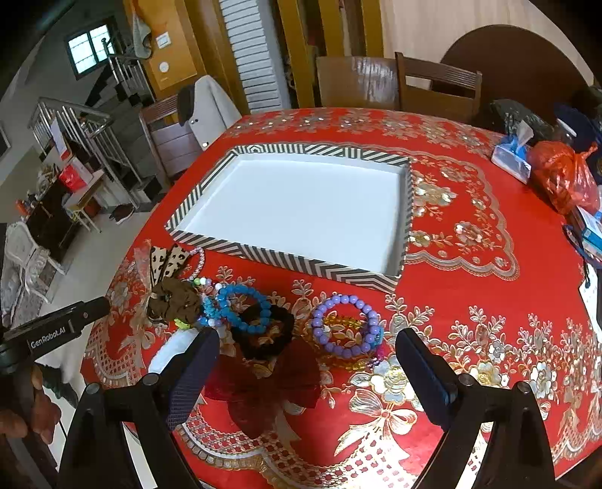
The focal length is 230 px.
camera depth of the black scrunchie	9.2in
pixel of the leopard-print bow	167,260
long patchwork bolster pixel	not found
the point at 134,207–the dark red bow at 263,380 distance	93.9in
